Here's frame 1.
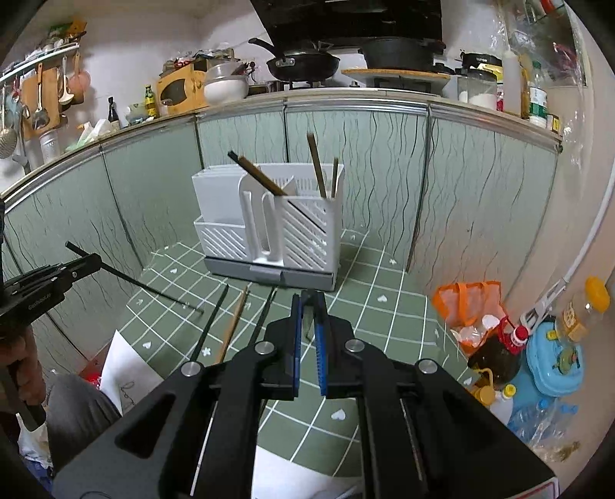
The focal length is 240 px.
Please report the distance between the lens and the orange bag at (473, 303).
~55.6 cm
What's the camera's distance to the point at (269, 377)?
~6.9 cm
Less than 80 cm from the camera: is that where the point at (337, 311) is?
Yep
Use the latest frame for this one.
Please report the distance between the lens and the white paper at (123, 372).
~23.2 cm
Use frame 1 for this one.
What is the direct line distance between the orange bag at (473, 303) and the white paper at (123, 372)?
~83.3 cm
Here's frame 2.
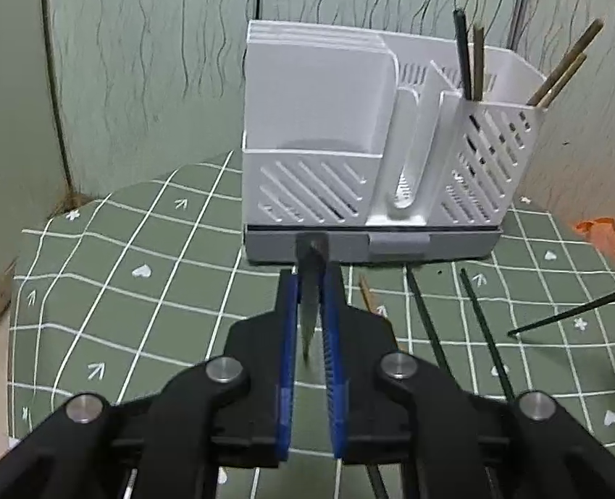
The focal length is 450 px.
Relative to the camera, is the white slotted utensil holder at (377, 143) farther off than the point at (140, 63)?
Nope
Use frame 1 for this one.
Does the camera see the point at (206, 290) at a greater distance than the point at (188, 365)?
Yep
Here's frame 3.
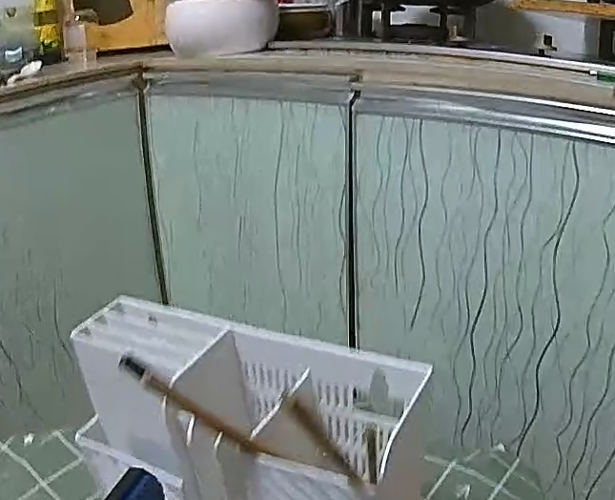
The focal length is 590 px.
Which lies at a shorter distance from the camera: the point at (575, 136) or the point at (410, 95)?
The point at (575, 136)
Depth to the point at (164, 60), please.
~94.6 cm
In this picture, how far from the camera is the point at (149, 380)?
~26.3 cm
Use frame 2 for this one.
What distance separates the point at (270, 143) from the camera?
~32.8 cm
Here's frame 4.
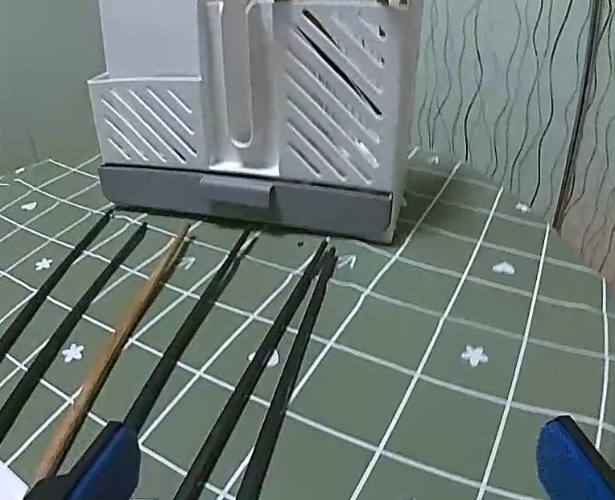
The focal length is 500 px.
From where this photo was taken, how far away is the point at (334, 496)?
~18.1 cm
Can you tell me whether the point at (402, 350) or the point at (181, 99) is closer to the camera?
The point at (402, 350)
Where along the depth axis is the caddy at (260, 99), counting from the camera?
~31.7 cm
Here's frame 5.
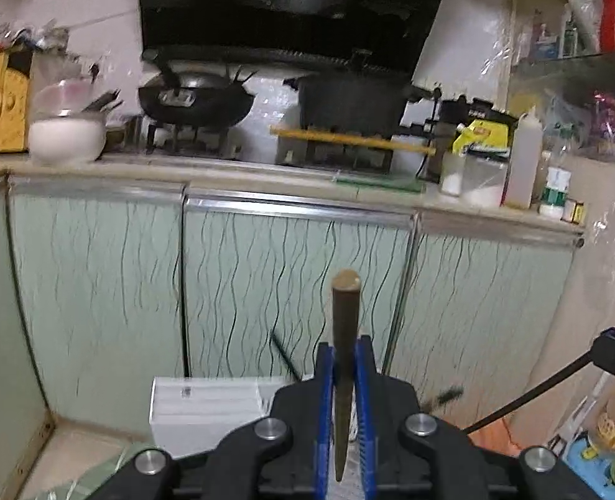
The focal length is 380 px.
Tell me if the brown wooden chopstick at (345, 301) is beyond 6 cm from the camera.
Yep
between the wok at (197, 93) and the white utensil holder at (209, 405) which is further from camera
The wok
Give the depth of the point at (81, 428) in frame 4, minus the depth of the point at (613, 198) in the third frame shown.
-34.6 cm
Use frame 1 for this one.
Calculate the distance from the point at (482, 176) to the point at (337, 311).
~55.3 cm
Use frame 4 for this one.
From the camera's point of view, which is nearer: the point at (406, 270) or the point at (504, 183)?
The point at (406, 270)
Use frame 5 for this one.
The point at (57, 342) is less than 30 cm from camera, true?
Nope
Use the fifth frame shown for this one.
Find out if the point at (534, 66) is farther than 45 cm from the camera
Yep
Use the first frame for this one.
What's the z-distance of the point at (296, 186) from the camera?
~37.0 cm
